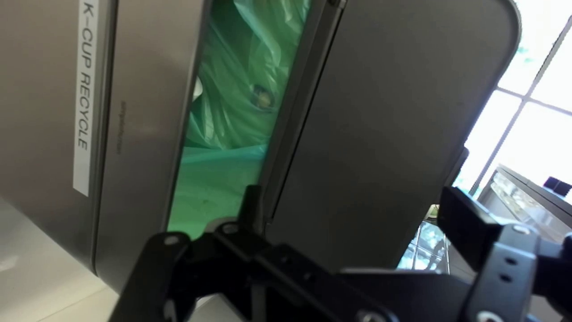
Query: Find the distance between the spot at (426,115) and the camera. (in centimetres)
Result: About 21.7 centimetres
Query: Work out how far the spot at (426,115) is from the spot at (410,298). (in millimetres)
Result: About 159 millimetres
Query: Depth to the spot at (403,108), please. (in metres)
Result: About 0.218 metres
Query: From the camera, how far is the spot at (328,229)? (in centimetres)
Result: About 26.2 centimetres
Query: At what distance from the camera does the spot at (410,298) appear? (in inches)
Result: About 3.4 inches
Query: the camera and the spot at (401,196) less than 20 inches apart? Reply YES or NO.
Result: YES
